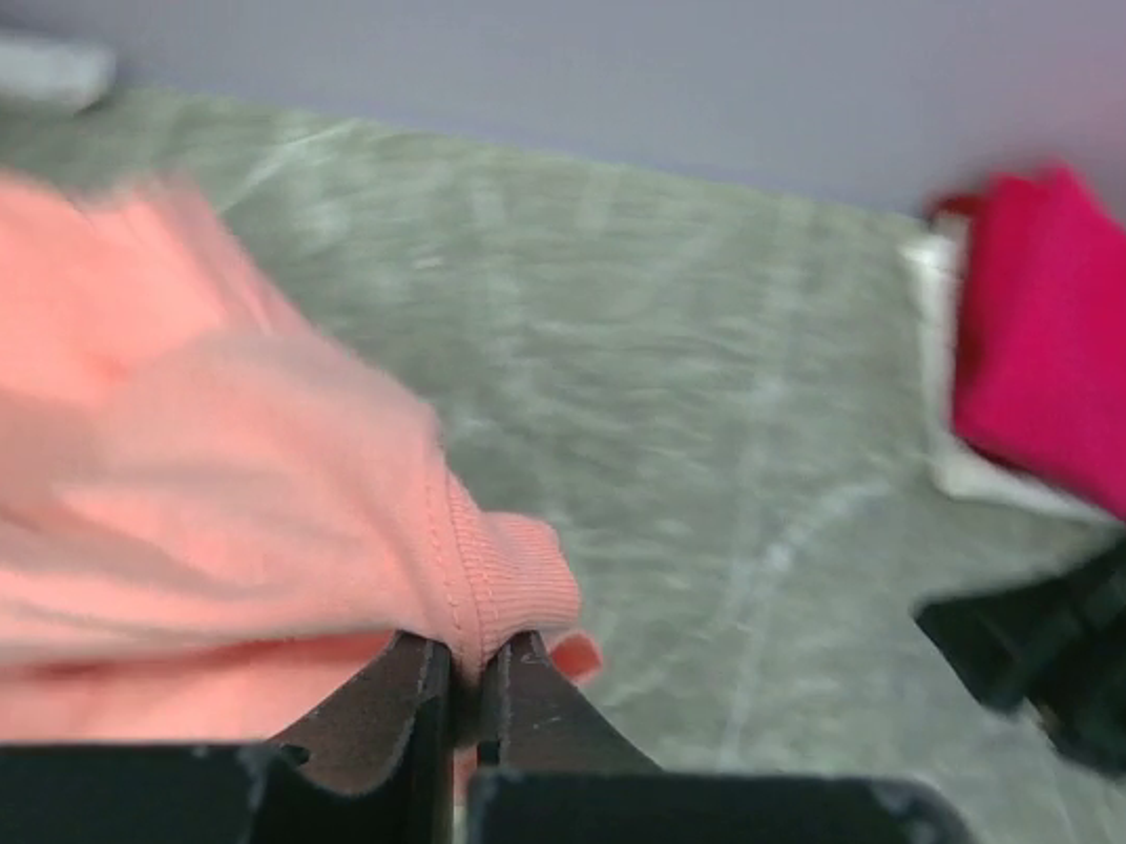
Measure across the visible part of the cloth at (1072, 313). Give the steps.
Real size ≈ 21.7 cm
Edges: (1072, 173), (1072, 490)
Size in pixels = 490 − 173 = 317 px
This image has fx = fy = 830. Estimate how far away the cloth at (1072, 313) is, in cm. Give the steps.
Distance from the camera = focal length × real size / size in pixels = 830 × 21.7 / 317 = 56.8 cm
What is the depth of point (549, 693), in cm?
9.5
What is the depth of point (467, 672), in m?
0.107
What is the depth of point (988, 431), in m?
0.531
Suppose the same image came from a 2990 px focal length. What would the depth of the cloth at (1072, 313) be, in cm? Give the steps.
Distance from the camera = focal length × real size / size in pixels = 2990 × 21.7 / 317 = 204.7 cm
